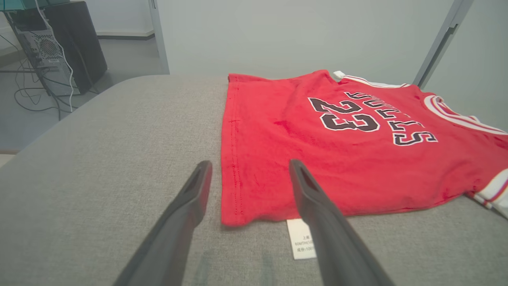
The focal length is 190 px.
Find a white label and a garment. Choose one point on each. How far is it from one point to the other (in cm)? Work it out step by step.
White label: pixel (300, 237), depth ≈ 16.1 cm
Garment: pixel (394, 153), depth ≈ 23.0 cm
Gap in the image plane ≈ 14.7 cm
Depth gap = 23.0 - 16.1 = 6.9 cm
Distance = sqrt(gap in the image plane^2 + depth gap^2) = sqrt(14.7^2 + 6.9^2) = 16.2 cm
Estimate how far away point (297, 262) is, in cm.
15.1
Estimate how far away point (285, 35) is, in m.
0.663
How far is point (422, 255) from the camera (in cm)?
15.8
